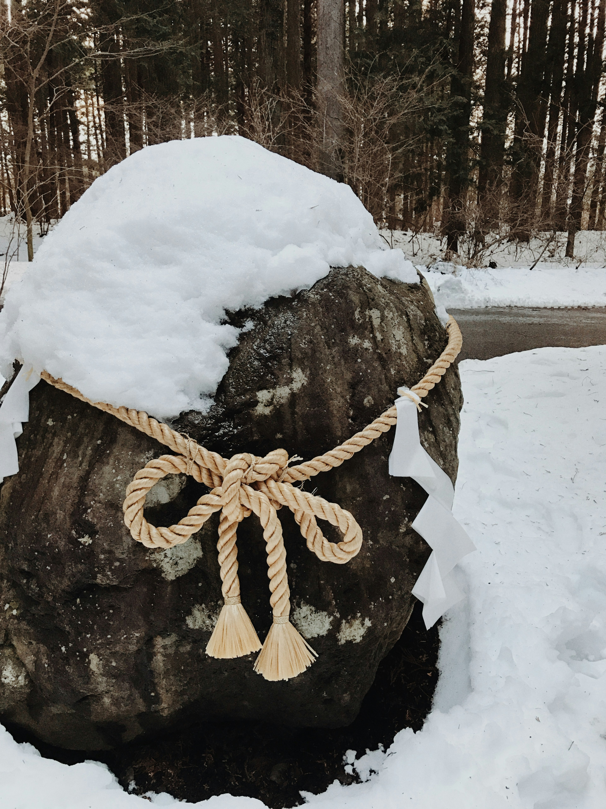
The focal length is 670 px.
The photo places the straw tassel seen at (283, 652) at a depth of 4.2 ft.
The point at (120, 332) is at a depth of 4.3 ft.
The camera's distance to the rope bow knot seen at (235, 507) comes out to 4.1 ft.
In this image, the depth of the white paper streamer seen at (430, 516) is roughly 4.8 ft.
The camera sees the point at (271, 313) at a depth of 4.6 ft.
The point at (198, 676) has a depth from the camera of 4.7 ft.
